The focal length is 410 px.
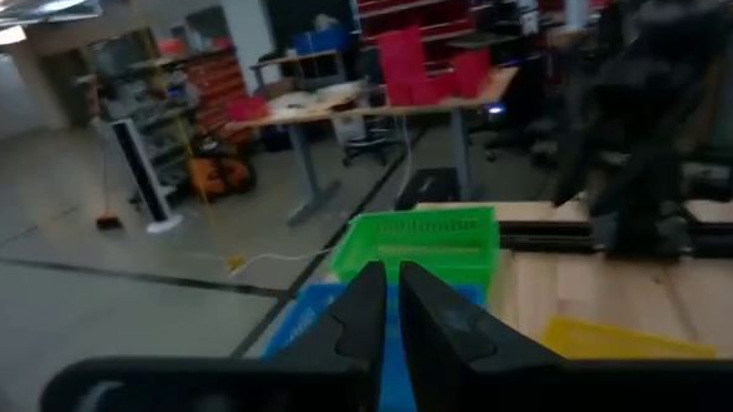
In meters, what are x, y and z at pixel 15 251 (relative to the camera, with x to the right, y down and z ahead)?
(-3.101, 0.399, 3.497)

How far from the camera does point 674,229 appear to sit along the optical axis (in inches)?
23.88

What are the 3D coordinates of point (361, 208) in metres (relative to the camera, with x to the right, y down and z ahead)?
(-0.037, 0.019, 2.973)

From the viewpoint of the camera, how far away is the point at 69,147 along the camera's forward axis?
17.234 feet

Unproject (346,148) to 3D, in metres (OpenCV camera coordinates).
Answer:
(-0.200, -0.570, 4.039)

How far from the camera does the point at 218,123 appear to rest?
4009mm

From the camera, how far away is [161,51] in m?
3.990

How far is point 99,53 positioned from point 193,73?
1.447 meters

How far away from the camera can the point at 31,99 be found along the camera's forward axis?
5.164 meters

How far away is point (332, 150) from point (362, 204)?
1445 mm

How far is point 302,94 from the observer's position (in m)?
3.003

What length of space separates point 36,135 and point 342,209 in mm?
5020

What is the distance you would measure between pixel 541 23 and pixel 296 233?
89.87 inches

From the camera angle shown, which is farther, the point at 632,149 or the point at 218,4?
the point at 218,4

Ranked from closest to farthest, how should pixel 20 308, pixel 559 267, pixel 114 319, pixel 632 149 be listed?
pixel 632 149 → pixel 559 267 → pixel 114 319 → pixel 20 308

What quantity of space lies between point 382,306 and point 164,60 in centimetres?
450.4

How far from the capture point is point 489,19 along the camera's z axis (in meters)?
3.825

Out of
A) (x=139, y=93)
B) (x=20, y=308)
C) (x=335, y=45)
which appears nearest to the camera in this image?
(x=20, y=308)

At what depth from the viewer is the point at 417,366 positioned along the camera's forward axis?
0.086 meters

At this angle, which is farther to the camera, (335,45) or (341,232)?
(335,45)

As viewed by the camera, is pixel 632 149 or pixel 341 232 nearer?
pixel 632 149

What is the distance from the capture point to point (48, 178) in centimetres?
532.1

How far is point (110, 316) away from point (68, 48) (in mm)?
4484
